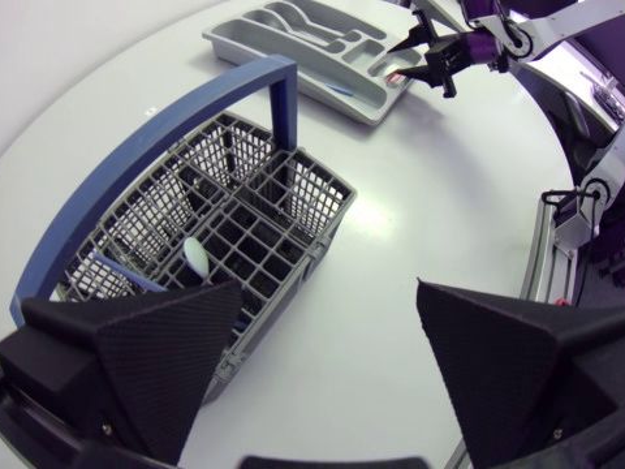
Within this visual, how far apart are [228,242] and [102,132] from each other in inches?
14.64

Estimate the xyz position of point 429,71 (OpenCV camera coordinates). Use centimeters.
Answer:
(19.2, -27.1, 41.0)

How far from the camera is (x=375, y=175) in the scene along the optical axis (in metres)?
0.385

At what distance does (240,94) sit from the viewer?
0.438 feet

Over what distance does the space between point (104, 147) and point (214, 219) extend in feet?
1.036

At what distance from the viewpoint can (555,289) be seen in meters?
0.297

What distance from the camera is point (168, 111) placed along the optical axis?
11.4 cm

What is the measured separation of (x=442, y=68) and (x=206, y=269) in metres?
0.388

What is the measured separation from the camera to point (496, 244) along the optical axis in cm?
36.3

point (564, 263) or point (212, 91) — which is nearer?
point (212, 91)

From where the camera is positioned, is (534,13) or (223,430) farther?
(534,13)

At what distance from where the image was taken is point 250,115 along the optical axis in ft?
1.333

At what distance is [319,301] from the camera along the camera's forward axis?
0.307m

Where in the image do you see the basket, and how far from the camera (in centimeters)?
[208, 215], 20.1 centimeters

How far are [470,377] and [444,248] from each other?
12.35 inches

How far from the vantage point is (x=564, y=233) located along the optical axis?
0.319 meters

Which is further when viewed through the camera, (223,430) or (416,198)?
(416,198)

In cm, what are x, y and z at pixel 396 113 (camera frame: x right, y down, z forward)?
(13.8, -19.9, 44.7)
